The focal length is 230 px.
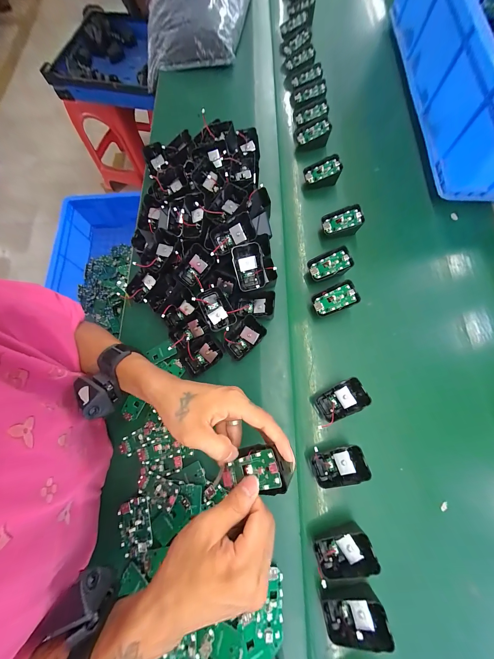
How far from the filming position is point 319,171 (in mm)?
454

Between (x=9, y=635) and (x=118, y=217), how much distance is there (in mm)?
1033

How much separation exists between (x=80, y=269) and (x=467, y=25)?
1.124 metres

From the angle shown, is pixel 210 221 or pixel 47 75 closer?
pixel 210 221

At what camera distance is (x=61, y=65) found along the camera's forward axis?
3.003 ft

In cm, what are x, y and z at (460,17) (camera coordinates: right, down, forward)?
(35.9, -52.5, 38.9)

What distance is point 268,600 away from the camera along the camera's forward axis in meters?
0.282

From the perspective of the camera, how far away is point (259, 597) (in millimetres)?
177

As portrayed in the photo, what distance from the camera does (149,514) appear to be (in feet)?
1.030

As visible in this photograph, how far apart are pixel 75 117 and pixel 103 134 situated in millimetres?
285

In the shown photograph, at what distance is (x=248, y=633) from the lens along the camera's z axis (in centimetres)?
26.8

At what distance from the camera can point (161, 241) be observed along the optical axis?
38.7 cm

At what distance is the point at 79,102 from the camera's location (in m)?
0.991

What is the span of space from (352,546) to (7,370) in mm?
433

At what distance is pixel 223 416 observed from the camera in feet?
0.750

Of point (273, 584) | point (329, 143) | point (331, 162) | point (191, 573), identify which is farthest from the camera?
point (329, 143)

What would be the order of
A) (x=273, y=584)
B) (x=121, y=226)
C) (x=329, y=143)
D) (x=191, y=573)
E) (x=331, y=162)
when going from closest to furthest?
(x=191, y=573), (x=273, y=584), (x=331, y=162), (x=329, y=143), (x=121, y=226)

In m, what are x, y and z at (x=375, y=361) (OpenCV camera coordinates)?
(0.356, 0.088, 0.641)

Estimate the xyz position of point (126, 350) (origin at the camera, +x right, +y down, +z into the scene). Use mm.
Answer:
(-152, 27, 292)

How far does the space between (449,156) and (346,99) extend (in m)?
0.258

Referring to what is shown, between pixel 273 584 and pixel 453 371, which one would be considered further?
pixel 453 371

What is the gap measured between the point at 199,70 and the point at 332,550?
1062 millimetres

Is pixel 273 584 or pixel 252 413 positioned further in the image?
pixel 273 584
